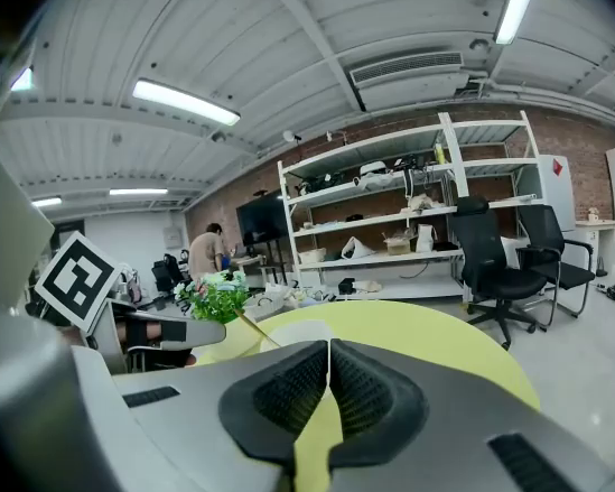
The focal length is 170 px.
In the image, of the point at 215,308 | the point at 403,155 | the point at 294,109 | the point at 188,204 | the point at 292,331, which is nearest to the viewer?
the point at 292,331

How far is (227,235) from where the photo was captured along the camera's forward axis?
411.0cm

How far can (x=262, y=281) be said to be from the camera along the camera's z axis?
367.3 cm

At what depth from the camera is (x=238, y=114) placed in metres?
1.86

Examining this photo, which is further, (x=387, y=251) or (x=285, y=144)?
(x=285, y=144)

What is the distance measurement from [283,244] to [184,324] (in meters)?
3.09

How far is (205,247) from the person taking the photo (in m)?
2.28

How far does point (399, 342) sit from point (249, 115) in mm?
3322

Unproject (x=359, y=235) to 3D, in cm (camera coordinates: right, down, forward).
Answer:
(79.8, -16.2, 255.4)

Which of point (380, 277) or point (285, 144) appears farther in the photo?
point (285, 144)

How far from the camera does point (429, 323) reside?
32.7 cm

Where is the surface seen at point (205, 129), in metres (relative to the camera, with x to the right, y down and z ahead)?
(-1.725, -1.926, 2.355)

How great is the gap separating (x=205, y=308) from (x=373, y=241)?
96.37 inches

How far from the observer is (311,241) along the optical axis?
296.4 cm

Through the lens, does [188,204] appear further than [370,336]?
Yes

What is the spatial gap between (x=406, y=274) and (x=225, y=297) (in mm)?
2467

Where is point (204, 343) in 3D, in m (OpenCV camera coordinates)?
(-0.113, 0.102, 0.154)

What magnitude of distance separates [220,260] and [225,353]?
7.725 feet

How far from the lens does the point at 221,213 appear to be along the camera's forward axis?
4183 mm

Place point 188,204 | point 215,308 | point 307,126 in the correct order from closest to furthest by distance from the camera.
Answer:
1. point 215,308
2. point 307,126
3. point 188,204

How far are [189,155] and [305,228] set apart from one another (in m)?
2.52

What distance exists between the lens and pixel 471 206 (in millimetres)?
1131

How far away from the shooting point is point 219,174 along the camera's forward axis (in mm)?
4045
